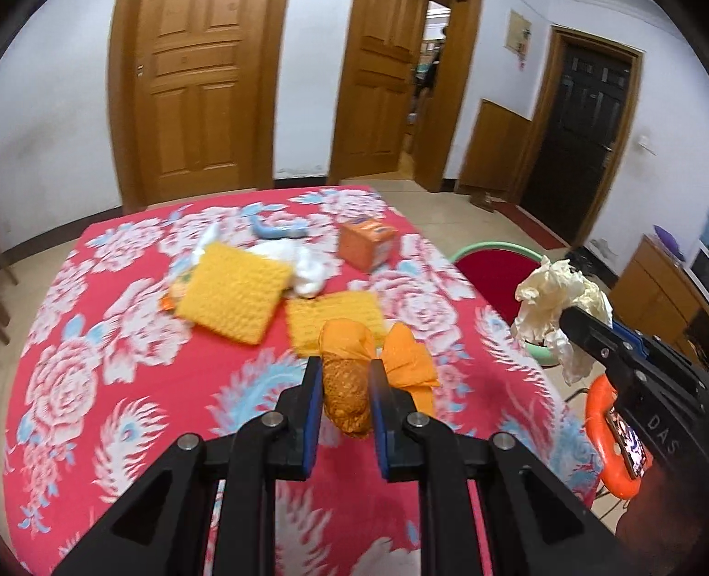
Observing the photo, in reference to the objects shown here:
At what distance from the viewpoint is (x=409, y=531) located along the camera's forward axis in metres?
0.122

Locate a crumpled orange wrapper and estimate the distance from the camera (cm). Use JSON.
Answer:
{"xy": [348, 384], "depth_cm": 11.2}

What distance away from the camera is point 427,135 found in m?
1.996

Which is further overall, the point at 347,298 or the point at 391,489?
the point at 347,298

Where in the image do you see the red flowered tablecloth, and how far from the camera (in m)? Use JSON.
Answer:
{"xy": [123, 357], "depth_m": 0.176}

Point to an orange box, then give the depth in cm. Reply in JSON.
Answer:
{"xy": [366, 242], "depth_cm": 28.7}

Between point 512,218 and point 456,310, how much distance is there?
2269 mm

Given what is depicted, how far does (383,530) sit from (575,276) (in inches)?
7.25

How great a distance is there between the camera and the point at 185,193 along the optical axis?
5.004 feet

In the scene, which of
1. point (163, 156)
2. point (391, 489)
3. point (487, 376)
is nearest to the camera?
point (391, 489)

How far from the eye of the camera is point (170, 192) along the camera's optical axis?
1.470 metres

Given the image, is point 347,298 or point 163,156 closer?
point 347,298

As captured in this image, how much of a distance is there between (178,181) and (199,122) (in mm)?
402

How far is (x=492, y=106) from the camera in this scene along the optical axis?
1682 millimetres

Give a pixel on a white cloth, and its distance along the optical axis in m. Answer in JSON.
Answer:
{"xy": [306, 266], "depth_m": 0.253}

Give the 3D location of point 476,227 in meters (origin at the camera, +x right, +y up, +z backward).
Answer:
(0.830, 0.413, -1.761)

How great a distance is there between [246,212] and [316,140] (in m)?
1.361

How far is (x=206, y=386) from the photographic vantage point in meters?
0.178

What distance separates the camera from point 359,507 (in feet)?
0.436

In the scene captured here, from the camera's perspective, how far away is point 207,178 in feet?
5.020

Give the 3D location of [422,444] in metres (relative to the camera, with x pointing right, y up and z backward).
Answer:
(0.019, -0.043, -0.068)
